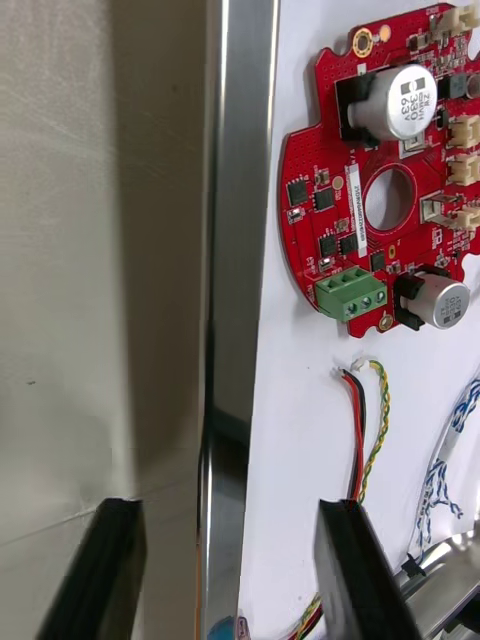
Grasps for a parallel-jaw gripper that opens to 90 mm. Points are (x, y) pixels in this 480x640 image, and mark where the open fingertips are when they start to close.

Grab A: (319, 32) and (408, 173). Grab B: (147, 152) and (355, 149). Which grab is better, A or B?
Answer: A

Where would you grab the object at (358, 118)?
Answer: [[372, 189], [377, 16]]

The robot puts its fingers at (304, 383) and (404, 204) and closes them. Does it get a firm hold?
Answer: Yes

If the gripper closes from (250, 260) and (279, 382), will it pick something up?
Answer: No

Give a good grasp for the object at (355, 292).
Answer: [[339, 244], [350, 334]]

